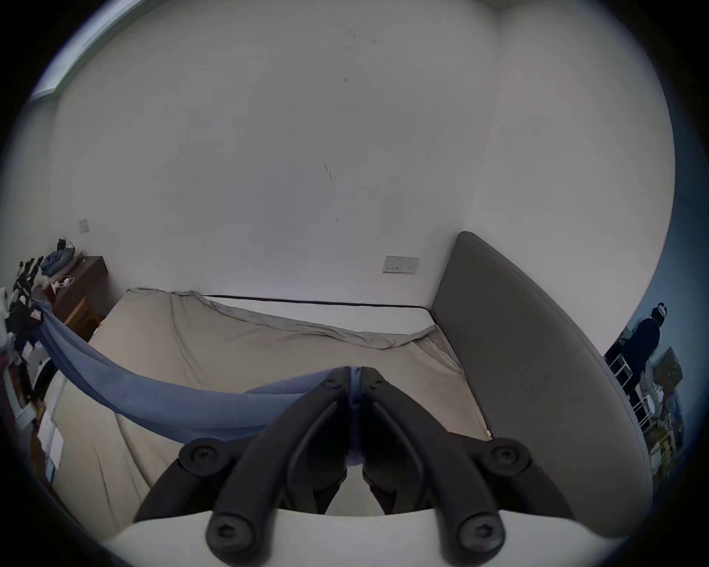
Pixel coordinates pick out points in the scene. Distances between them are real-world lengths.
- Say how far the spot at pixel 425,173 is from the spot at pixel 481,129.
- 35.7 centimetres
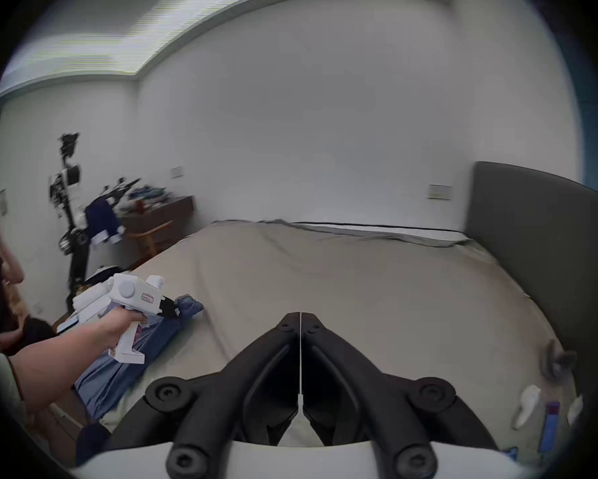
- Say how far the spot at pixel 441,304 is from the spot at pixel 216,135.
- 174.2 centimetres
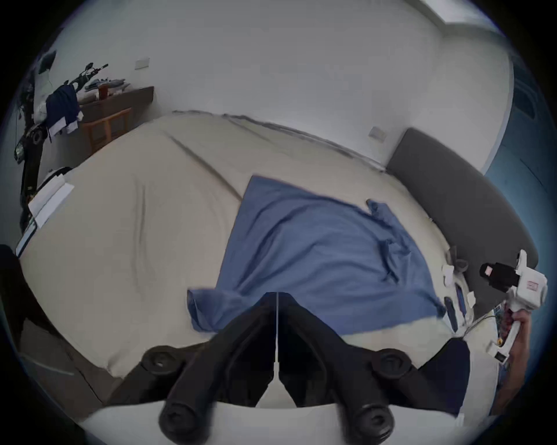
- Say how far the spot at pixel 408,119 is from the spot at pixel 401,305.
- 159.2 centimetres
